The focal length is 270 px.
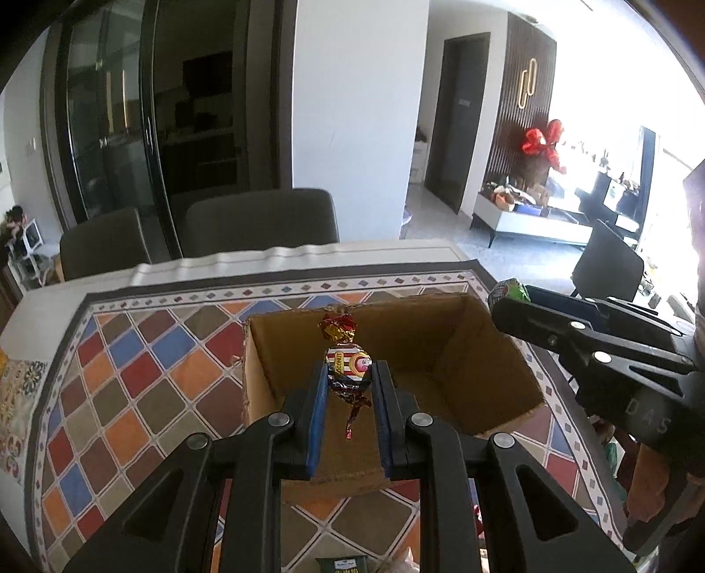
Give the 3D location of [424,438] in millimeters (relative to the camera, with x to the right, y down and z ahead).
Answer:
(23, 41, 71)

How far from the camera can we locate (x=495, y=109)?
1654 mm

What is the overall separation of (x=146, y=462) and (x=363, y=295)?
1.438 feet

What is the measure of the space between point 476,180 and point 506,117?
2.348ft

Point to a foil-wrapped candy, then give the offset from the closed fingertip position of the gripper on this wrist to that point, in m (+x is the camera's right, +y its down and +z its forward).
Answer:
(346, 366), offset (-0.001, -0.005, -0.013)

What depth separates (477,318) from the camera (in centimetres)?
26.1

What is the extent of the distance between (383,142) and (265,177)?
25.43 inches

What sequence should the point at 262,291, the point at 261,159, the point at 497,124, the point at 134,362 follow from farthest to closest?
1. the point at 497,124
2. the point at 261,159
3. the point at 262,291
4. the point at 134,362

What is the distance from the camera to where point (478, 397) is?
265 millimetres

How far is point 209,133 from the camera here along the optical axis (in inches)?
90.86

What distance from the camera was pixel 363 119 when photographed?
103.5cm

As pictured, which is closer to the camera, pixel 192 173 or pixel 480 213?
pixel 480 213

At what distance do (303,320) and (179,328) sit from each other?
11.65 inches

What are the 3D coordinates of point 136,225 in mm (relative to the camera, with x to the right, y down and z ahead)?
(-591, -205, 561)

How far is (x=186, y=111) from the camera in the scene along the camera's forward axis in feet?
7.375

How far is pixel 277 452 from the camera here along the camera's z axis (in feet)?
0.224

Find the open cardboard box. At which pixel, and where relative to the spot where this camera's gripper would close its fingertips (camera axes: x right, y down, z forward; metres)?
[441,353], offset (0.119, 0.034, 0.198)

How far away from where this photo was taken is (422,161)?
3.105 metres

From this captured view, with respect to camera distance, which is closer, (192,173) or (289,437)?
(289,437)
